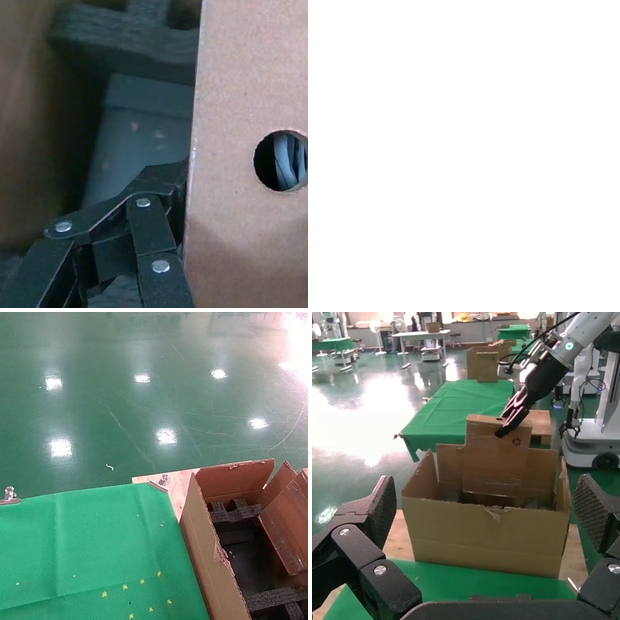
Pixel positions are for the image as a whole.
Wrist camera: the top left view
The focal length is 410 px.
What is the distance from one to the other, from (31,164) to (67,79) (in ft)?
0.373

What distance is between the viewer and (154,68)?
1.553ft

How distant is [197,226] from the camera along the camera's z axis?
0.125 meters

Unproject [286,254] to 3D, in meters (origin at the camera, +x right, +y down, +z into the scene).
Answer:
(0.040, 0.031, 0.121)

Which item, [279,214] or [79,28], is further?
[79,28]

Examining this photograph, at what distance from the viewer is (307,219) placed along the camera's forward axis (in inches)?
4.72

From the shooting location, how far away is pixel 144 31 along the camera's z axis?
445mm

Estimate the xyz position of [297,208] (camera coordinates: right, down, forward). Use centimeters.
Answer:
(4.4, 1.7, 12.1)

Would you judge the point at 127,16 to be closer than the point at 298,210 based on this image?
No

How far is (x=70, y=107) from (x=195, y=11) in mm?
197

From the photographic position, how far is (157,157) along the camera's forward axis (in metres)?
0.519

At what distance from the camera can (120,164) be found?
52.5 centimetres

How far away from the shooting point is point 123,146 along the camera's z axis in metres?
0.527

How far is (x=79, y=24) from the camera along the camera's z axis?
1.500 feet

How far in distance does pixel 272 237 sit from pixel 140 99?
0.407 meters

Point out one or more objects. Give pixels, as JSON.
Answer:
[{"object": "cardboard box", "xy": [276, 89]}]

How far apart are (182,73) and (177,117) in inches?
2.56

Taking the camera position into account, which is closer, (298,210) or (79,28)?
(298,210)
